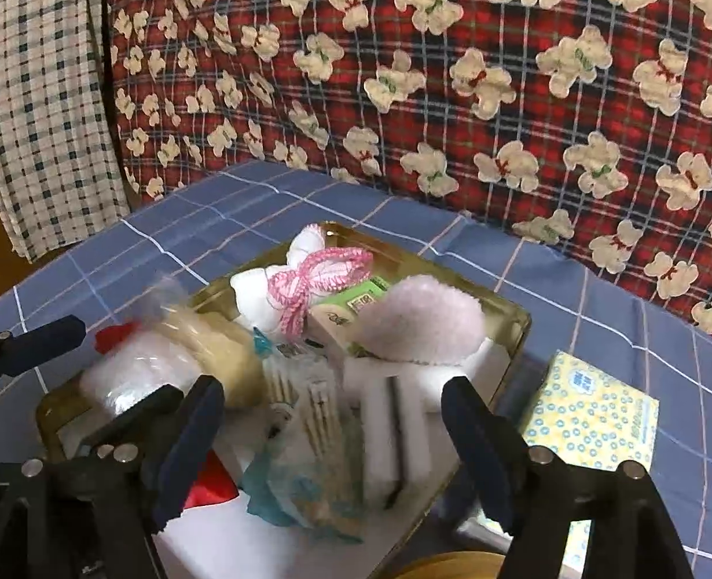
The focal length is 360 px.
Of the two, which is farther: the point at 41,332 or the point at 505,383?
the point at 505,383

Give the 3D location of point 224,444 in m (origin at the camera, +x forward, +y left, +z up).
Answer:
(0.193, 0.079, -0.095)

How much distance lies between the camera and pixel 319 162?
52.2 cm

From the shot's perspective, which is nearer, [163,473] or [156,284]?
[163,473]

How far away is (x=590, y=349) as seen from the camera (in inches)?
10.67

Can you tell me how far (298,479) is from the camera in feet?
0.496

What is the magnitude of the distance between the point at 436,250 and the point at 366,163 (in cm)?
17.2

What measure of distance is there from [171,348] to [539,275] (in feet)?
1.144

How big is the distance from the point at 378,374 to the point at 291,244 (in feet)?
0.419

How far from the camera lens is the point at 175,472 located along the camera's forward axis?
0.070 m

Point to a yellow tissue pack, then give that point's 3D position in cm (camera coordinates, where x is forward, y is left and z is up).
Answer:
(593, 421), at (15.8, -13.4, -7.3)

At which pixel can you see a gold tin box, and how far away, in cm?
(512,328), 24.3 cm

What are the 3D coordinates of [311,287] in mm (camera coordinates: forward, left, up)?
(254, 32, 1)

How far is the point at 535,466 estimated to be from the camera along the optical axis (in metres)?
0.070

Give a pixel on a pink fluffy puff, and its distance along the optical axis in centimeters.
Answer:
(419, 322), 18.7 centimeters

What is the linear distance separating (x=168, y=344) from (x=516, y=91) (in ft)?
1.206

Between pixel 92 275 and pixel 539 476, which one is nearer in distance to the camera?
pixel 539 476

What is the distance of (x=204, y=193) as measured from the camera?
1.534 ft

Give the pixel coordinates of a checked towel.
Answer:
(37, 79)

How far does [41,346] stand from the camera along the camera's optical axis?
0.125 m

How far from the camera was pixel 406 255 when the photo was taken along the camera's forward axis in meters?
0.287
